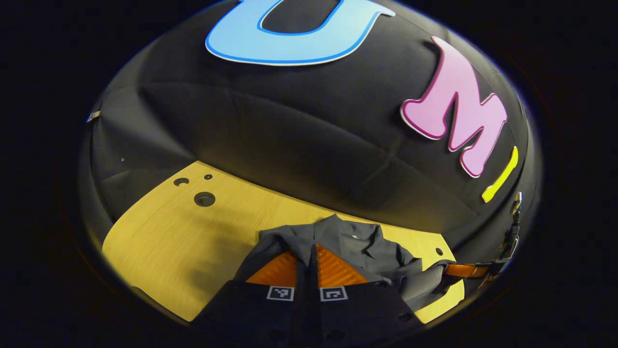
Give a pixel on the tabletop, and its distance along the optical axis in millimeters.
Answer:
(192, 241), 203 millimeters

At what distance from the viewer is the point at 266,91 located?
21.3cm

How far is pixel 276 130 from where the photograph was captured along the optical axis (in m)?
0.265

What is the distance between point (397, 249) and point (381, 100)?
0.423 metres

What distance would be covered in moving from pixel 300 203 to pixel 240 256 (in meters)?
0.220

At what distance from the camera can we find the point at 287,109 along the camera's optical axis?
234mm

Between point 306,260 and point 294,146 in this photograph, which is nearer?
point 306,260

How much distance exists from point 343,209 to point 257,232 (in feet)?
0.753

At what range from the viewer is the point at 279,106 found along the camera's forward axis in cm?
23.1

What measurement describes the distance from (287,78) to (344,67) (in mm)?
91

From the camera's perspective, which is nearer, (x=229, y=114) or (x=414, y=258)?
(x=229, y=114)

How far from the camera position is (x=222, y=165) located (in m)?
0.361

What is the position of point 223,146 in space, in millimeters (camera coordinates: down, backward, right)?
(-81, -311, -195)

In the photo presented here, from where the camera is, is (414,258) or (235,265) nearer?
(235,265)

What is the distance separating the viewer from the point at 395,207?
36.2 cm

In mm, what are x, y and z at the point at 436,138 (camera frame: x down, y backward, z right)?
(-83, -211, 244)

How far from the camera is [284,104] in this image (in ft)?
0.746

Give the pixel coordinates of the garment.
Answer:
(357, 244)

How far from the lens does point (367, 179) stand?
31.0 centimetres
